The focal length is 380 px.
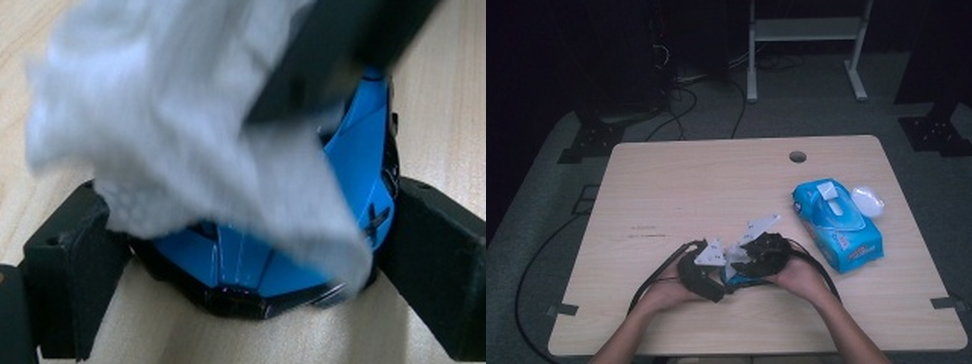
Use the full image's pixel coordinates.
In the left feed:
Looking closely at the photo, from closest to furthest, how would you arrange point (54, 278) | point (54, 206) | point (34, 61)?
point (54, 278), point (54, 206), point (34, 61)

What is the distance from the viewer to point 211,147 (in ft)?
0.221

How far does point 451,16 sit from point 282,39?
0.360ft

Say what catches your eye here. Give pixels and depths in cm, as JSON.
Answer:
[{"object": "small blue toy car", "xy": [365, 150], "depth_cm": 8.4}]

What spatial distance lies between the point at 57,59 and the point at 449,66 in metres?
0.127

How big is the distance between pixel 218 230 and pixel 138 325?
0.039 meters

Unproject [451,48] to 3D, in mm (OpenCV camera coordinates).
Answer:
(74, -48, 140)

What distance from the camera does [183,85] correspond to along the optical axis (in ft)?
0.219

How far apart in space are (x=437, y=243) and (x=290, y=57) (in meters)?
0.044

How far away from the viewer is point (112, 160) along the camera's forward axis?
0.064 meters

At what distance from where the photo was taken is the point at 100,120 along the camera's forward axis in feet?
0.217

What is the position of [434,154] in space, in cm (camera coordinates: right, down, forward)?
(5.8, -0.8, 12.1)

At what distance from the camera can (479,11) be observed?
14.8cm

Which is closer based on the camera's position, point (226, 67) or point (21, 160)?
point (226, 67)

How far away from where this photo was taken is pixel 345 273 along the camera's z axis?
74 millimetres

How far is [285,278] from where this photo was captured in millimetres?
79

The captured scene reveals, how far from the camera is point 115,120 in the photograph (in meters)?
0.066

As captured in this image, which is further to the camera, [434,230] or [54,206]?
[54,206]
